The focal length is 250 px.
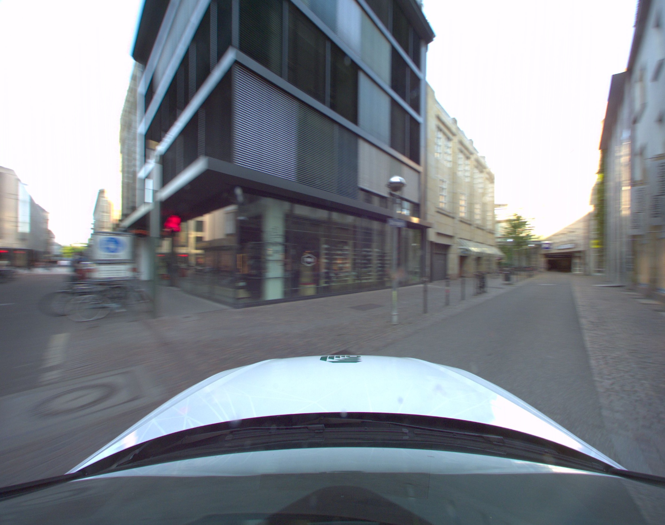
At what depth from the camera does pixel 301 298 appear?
957 centimetres

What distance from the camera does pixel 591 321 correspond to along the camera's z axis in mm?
6305

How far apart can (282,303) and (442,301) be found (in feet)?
19.4

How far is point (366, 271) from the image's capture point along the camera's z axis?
12899mm

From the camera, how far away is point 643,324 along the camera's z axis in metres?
5.94

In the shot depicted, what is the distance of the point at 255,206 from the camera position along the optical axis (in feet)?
32.4

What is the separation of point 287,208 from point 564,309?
9888 mm

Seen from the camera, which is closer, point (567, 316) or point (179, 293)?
point (567, 316)

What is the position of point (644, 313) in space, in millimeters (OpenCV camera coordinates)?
(8645, 1467, 6995)

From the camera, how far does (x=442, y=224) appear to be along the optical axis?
19969mm

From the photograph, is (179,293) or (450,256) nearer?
(179,293)

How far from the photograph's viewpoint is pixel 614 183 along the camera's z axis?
20.5m

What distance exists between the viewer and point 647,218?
336 inches

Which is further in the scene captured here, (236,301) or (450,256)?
(450,256)

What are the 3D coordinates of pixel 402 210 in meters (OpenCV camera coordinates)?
(3.95, -2.99, 15.03)

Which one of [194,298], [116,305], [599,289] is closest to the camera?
[116,305]

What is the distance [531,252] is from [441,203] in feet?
140

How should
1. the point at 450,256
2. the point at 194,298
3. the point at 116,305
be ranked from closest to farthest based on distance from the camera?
the point at 116,305, the point at 194,298, the point at 450,256

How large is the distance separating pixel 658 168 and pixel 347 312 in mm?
11535

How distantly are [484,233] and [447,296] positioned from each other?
22.6 m

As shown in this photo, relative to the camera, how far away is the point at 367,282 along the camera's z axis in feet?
50.3

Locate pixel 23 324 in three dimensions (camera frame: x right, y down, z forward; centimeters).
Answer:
(-765, 154, 606)

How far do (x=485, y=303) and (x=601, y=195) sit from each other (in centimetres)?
2624
